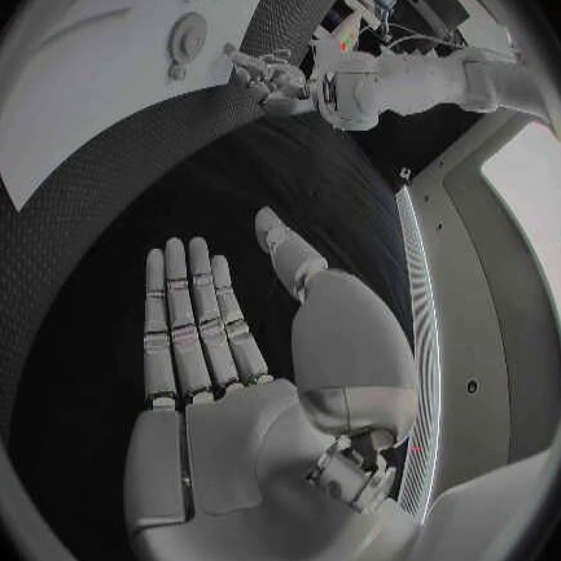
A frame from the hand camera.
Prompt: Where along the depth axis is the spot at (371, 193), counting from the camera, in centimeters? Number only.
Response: 167

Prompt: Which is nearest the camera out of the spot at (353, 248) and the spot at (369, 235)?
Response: spot at (353, 248)

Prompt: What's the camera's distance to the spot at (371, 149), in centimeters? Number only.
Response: 210

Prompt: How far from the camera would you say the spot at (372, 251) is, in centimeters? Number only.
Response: 131

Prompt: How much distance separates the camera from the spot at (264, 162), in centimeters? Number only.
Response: 100

